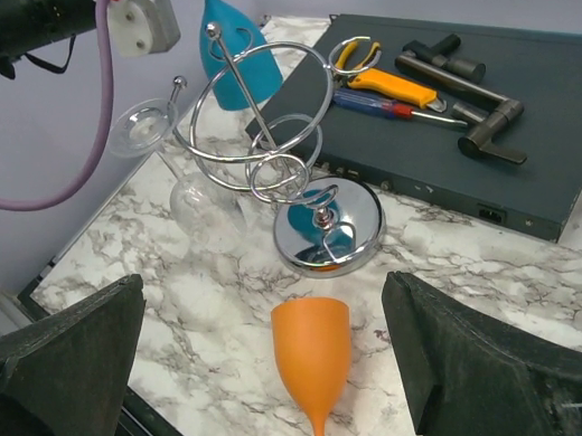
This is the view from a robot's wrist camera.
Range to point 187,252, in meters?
0.634 meters
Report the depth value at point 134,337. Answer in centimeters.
14.0 centimeters
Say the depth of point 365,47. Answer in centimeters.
68.8 centimeters
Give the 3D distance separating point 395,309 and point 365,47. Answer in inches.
24.6 inches
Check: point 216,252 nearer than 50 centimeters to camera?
no
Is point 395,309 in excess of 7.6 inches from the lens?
no
